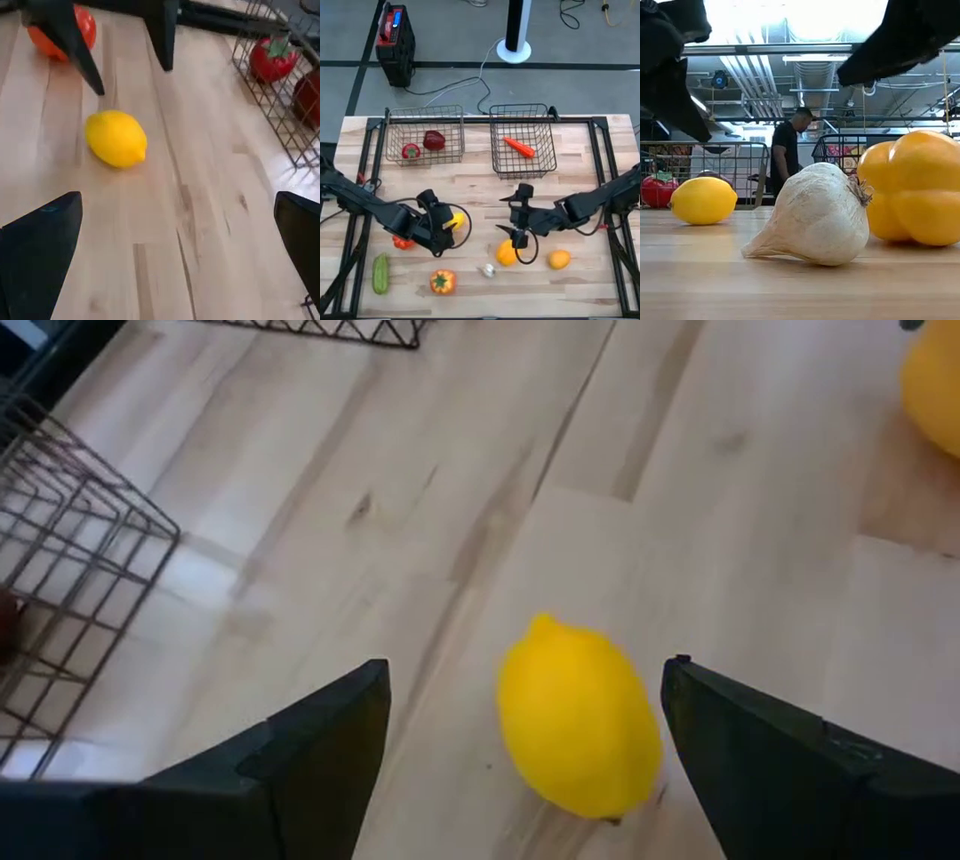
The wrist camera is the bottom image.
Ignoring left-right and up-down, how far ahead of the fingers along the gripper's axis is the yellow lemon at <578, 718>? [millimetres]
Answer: 30 millimetres
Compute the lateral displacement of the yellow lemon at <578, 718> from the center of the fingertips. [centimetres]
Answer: right: 1.8 centimetres
